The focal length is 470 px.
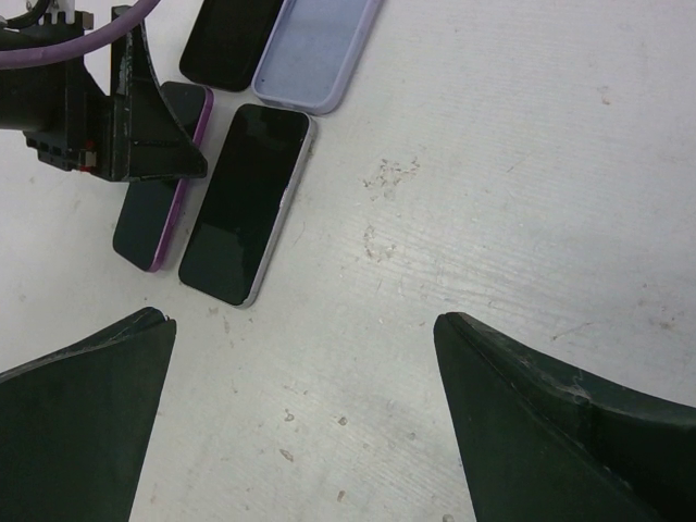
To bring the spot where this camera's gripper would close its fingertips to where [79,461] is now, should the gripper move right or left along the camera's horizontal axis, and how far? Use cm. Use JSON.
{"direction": "left", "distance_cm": 3.7}

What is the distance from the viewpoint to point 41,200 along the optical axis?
1.439ft

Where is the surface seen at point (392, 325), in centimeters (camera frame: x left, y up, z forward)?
(-2.7, -4.0, 29.3)

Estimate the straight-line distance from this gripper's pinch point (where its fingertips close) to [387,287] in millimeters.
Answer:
155

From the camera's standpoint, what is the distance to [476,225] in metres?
0.286

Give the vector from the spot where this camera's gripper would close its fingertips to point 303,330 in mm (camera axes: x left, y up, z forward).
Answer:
(15, -28, 165)

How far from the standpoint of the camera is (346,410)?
0.293m

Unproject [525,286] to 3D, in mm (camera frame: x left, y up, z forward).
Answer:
(-98, -14, 271)

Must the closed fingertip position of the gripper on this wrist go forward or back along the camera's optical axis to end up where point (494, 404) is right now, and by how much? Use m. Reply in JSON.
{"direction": "back", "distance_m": 0.042}

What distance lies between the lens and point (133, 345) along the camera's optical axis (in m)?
0.113

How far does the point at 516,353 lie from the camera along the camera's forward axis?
0.343 ft

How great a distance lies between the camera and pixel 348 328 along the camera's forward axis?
302 millimetres

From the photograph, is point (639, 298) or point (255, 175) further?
point (255, 175)

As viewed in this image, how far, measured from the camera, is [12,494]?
0.066m

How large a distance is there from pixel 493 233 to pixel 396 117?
0.333 ft

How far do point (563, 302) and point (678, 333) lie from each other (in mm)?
52

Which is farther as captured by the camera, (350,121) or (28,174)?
(28,174)

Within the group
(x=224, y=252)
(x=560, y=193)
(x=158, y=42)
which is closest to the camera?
(x=560, y=193)

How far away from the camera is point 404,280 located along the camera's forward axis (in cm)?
29.6

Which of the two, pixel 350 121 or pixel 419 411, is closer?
pixel 419 411

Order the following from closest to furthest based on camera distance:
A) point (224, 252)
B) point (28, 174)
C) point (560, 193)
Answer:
1. point (560, 193)
2. point (224, 252)
3. point (28, 174)

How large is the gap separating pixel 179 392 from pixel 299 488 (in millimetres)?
114

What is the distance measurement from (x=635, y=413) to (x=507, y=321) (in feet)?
0.678

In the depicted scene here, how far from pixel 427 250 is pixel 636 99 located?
0.457ft

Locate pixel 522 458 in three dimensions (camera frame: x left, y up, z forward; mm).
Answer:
(-33, -38, 93)

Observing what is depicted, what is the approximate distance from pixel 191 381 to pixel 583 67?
32.4cm

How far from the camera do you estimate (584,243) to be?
10.41 inches
